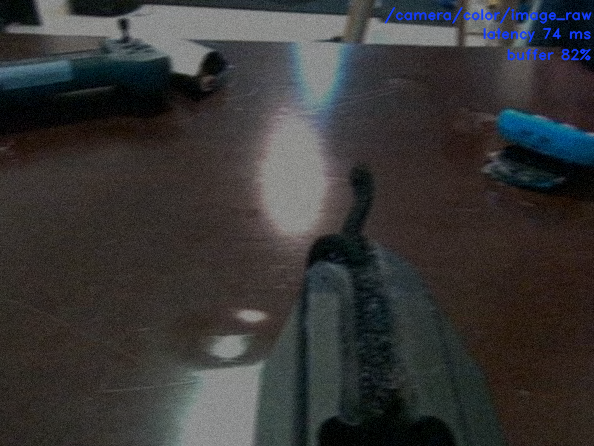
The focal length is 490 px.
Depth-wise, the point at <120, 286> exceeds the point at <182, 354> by 3.6 cm.
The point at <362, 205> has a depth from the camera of 12.2 cm.
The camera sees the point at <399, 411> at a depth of 7.0 cm.
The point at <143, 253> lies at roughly 26.3 cm from the camera.
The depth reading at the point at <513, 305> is 22.5 cm.
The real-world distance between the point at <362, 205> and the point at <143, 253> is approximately 17.3 cm.
